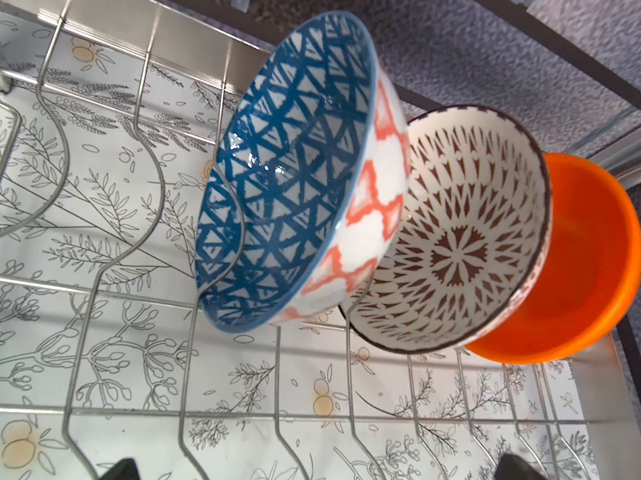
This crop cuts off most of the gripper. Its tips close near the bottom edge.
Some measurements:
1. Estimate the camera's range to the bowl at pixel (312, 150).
0.186m.
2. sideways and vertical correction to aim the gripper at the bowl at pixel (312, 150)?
Left by 0.003m, up by 0.058m.
